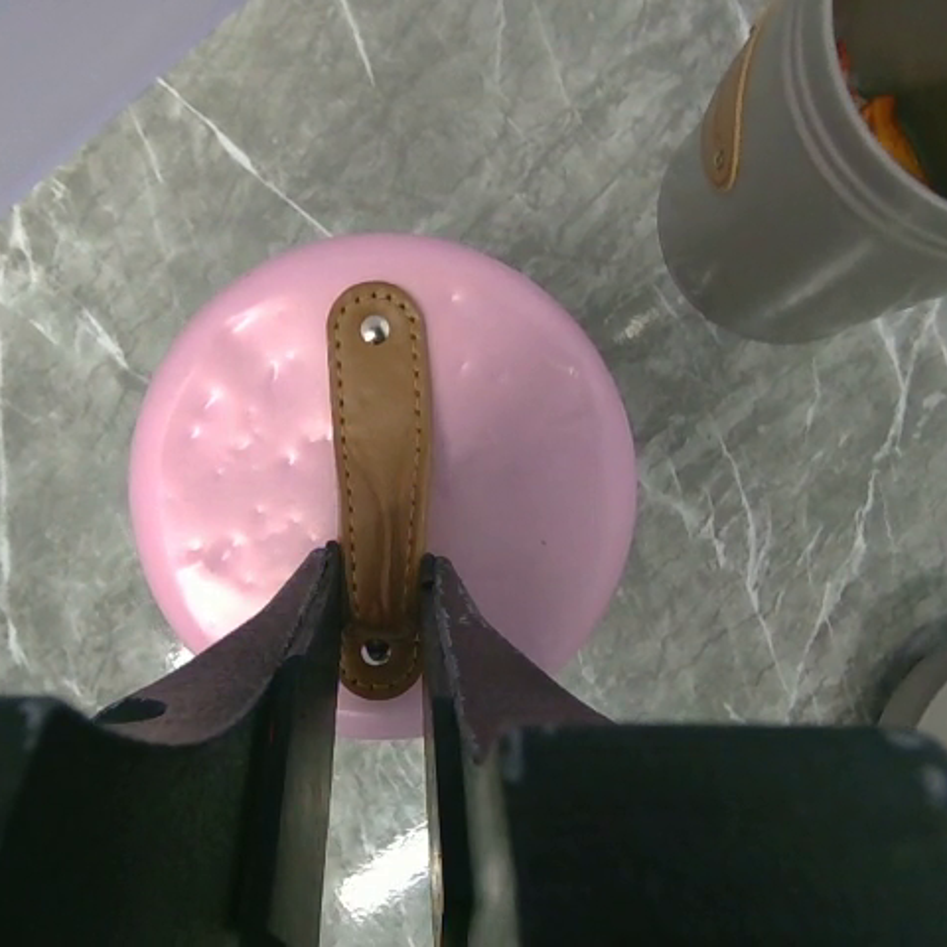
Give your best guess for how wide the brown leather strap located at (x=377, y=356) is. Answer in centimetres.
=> 1.7 cm
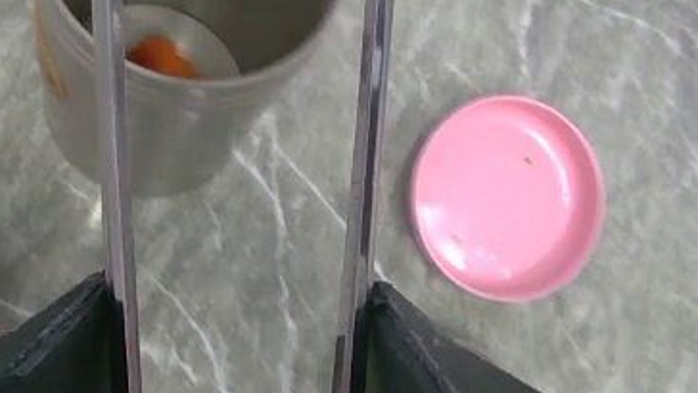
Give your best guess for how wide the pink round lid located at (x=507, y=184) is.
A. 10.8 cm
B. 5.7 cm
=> A.
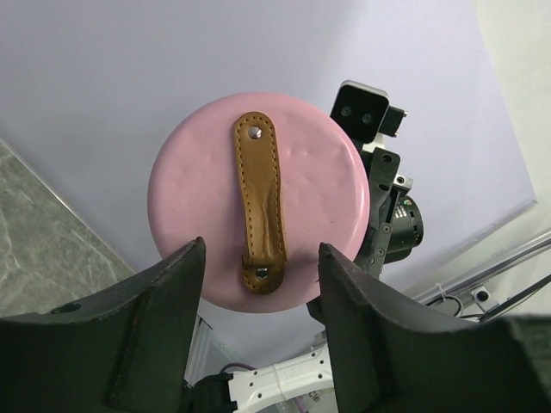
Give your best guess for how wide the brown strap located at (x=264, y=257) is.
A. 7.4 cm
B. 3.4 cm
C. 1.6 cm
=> C.
